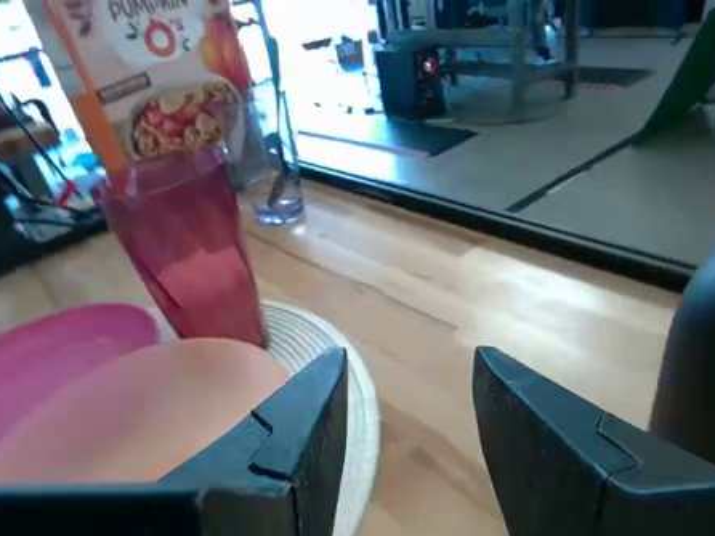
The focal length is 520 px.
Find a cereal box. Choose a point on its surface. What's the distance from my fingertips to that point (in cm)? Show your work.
Where the fingertips would meet: at (422, 378), depth ≈ 10.9 cm
Cereal box: at (145, 55), depth ≈ 59.4 cm
Ahead = object depth - fingertip depth = 59.4 - 10.9 = 48.5 cm
Right of the fingertips ≈ -27.2 cm
Down from the fingertips ≈ -28.8 cm
Distance = √(ahead² + right² + down²) = √(48.5² + (-27.2)² + (-28.8)²) = 62.6 cm
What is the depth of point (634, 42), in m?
3.444
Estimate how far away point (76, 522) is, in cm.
3.4
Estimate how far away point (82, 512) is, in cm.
3.4
